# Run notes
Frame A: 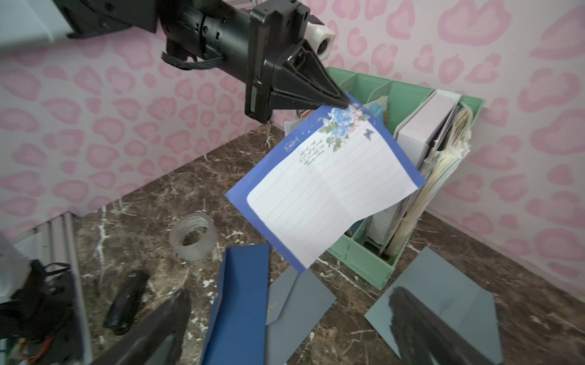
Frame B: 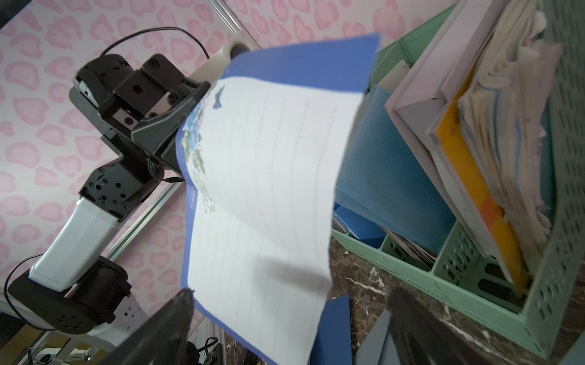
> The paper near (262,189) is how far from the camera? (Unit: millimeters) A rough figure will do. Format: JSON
{"result_mm": 76}
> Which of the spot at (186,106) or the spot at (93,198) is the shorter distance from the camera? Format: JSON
{"result": "spot at (186,106)"}
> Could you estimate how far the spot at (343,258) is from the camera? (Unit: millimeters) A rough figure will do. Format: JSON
{"result_mm": 491}
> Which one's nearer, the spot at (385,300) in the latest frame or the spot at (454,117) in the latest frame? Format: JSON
{"result": "spot at (454,117) in the latest frame"}
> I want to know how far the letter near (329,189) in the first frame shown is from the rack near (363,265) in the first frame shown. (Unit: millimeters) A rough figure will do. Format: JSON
{"result_mm": 249}
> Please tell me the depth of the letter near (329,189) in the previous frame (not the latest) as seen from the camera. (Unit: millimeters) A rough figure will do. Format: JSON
{"result_mm": 227}
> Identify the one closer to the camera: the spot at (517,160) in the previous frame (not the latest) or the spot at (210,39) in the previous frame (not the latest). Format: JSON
{"result": "spot at (210,39) in the previous frame (not the latest)"}
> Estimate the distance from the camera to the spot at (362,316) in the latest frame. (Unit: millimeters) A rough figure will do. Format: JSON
{"result_mm": 376}
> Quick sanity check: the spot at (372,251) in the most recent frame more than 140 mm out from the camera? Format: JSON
{"result": true}
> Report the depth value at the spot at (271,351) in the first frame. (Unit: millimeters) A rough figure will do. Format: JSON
{"result_mm": 356}
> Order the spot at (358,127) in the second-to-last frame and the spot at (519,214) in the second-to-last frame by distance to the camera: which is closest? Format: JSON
{"result": "spot at (358,127) in the second-to-last frame"}
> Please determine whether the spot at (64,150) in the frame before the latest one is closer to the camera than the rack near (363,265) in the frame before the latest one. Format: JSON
{"result": false}
